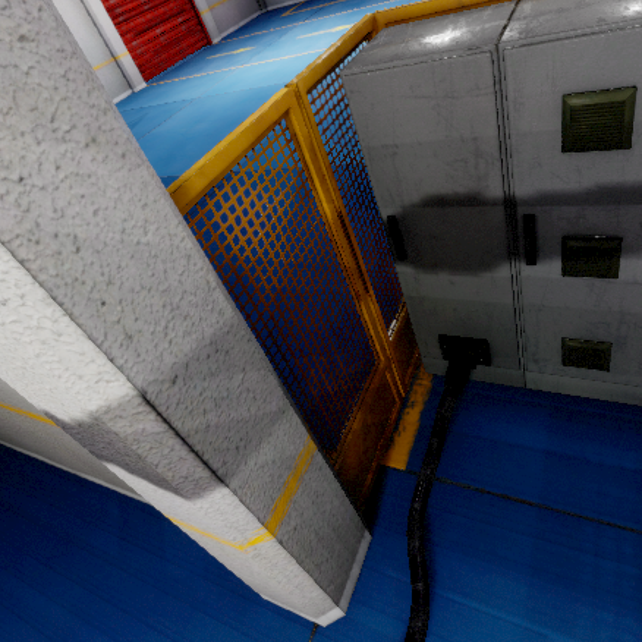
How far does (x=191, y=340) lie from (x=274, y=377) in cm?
49

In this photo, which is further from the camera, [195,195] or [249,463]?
[249,463]

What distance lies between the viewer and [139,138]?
34.3ft

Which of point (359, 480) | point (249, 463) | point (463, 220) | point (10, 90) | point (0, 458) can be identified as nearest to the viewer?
point (10, 90)

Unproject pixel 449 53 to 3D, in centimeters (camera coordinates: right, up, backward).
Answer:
(52, 108, -177)

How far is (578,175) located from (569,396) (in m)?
1.63

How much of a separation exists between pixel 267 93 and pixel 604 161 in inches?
379

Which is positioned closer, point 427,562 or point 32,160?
point 32,160

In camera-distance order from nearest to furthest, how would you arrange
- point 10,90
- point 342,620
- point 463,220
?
point 10,90 < point 463,220 < point 342,620

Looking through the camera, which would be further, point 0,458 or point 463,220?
point 0,458

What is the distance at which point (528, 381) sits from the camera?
3048 mm

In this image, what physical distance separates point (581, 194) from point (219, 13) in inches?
766

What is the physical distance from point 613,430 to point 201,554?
261 cm

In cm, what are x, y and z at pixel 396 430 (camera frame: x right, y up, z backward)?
(52, -73, -323)

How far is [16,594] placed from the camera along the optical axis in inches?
132

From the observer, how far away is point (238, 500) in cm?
173

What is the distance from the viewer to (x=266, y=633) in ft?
8.76

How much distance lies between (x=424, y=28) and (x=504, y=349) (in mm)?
1870

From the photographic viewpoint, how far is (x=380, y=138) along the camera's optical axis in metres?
2.16

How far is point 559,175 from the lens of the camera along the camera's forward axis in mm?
1914

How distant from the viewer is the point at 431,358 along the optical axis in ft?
10.8

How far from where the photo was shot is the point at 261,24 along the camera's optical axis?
17.0 meters

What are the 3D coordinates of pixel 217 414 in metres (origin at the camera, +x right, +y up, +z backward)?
(-0.33, -0.29, -1.58)
